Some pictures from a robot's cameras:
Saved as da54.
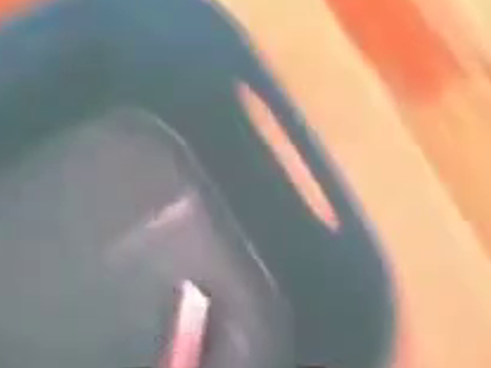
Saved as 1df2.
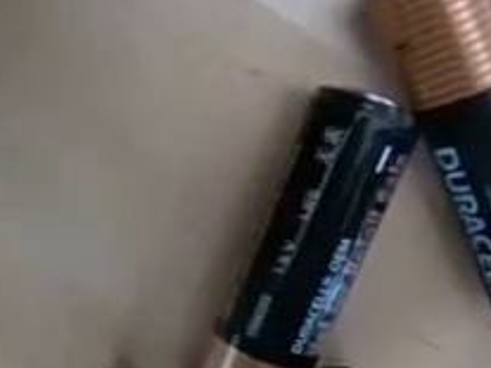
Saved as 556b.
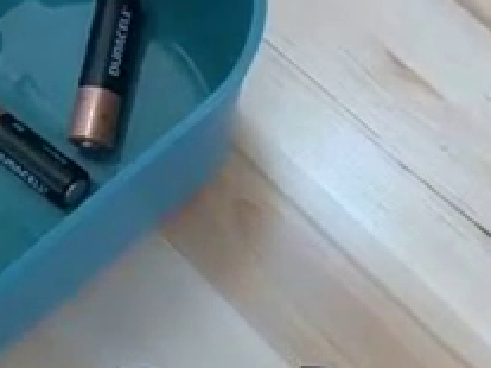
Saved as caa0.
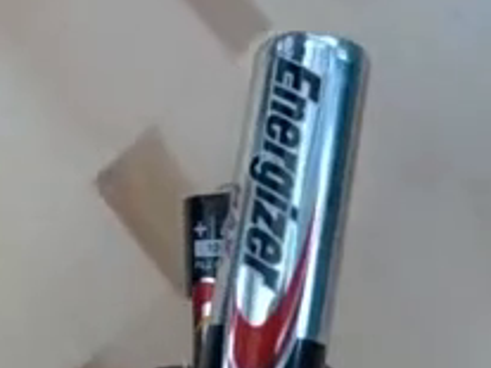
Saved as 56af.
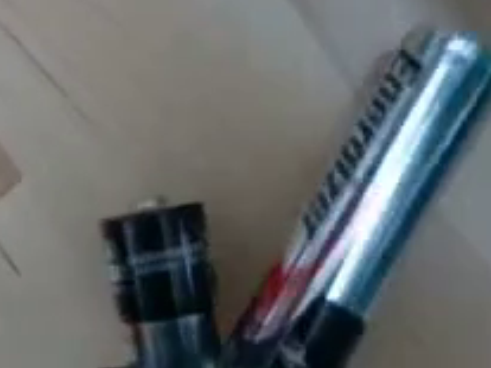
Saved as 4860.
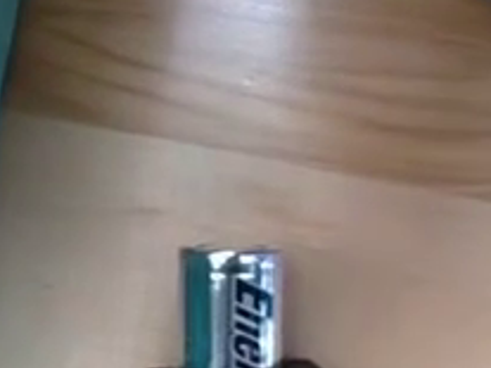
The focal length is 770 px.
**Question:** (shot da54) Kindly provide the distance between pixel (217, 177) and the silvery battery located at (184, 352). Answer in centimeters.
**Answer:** 6.6 cm

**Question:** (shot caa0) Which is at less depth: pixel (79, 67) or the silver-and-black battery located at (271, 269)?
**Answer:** the silver-and-black battery located at (271, 269)

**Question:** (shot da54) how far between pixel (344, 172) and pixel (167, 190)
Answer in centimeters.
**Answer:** 6.7 cm

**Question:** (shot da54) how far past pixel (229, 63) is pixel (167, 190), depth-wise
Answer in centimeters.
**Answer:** 4.9 cm

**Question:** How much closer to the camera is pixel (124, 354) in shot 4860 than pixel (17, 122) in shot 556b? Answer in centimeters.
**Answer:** 13.1 cm

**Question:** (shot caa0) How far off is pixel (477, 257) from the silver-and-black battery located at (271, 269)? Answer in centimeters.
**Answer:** 6.4 cm

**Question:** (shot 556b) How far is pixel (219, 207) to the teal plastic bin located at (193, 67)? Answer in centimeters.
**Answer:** 4.4 cm

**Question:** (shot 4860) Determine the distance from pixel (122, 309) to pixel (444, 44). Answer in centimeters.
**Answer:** 5.3 cm

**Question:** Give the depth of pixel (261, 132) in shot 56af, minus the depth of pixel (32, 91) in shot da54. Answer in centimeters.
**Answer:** -14.1 cm

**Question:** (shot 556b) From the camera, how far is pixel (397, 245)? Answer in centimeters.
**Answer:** 22.9 cm

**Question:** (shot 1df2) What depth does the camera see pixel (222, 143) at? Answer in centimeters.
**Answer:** 9.4 cm

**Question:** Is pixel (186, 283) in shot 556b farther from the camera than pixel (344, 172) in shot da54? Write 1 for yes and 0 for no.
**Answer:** 0

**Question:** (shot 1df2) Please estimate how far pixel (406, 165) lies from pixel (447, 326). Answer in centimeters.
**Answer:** 2.2 cm

